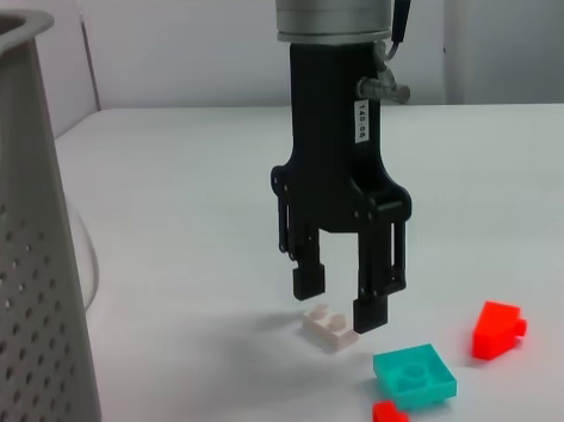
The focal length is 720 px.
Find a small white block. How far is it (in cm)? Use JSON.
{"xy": [330, 326], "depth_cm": 39.7}
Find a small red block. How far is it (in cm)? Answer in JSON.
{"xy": [501, 326], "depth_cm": 37.8}
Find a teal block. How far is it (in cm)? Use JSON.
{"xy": [413, 376], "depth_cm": 35.1}
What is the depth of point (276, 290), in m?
0.450
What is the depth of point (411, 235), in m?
0.505
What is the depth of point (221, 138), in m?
0.714
